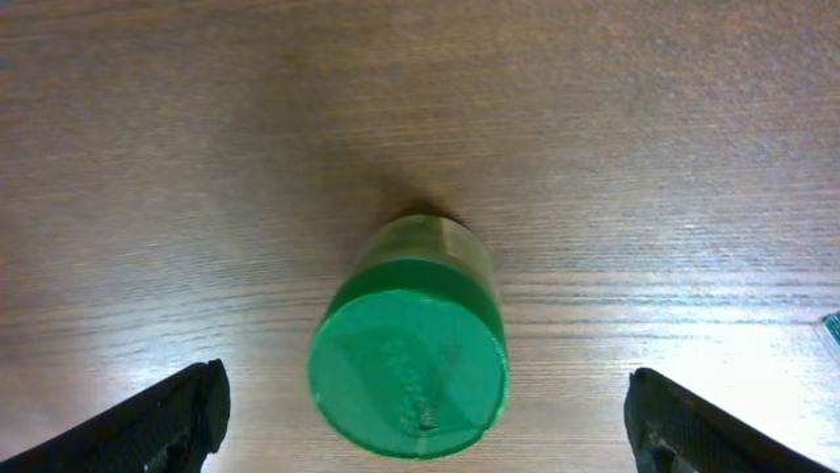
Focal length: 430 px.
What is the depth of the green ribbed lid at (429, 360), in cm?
13.7
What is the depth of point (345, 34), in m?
0.18
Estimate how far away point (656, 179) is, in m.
0.19
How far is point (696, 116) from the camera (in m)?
0.18
